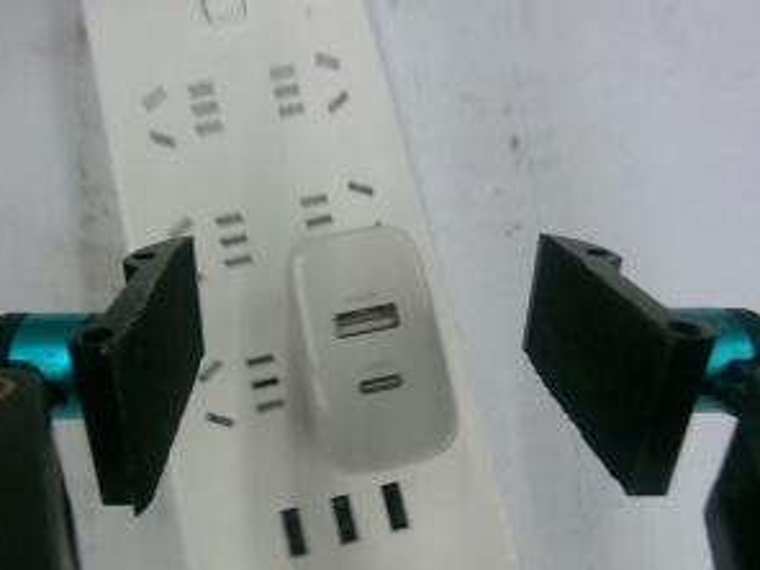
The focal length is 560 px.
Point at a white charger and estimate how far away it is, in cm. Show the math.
Position in the image: (371, 358)
Endpoints: (343, 235), (395, 465)
Apparent span = √((395 - 343)² + (465 - 235)²) = 236 px
Real span ≈ 6.6 cm
Depth = focal length × real span / apparent span = 560 × 6.6 / 236 = 15.7 cm
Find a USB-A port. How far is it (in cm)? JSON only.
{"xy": [371, 319], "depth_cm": 15.8}
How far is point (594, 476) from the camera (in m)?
0.181
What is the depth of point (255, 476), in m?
0.151
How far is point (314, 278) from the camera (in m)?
0.160
